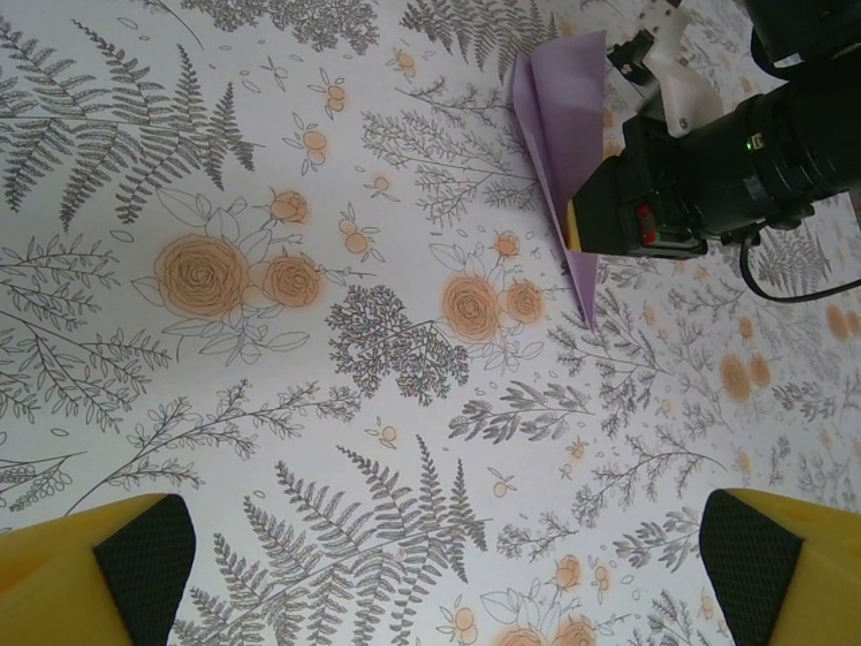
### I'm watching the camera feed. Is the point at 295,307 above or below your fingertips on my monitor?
The point at 295,307 appears above the fingertips in the picture.

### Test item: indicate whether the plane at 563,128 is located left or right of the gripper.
The plane at 563,128? right.

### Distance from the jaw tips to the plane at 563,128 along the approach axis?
About 33.3 centimeters, forward only.

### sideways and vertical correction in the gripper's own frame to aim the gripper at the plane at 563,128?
It's 9.0 centimeters right and 3.4 centimeters up in the gripper's frame.

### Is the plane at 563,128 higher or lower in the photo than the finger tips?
In the photo, the plane at 563,128 appears higher than the finger tips.

